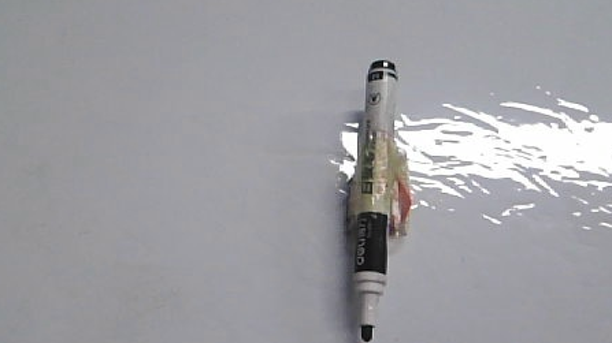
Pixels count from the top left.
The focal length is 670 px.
Suppose the whiteboard at (117, 110) moved straight down the image without any sideways drift. Would it end up in the right half of the frame? Answer: No.
If the image is split into two equal columns numbered 0 and 1 from the right, which holds the whiteboard at (117, 110), column 1 or column 0? Answer: Column 1.
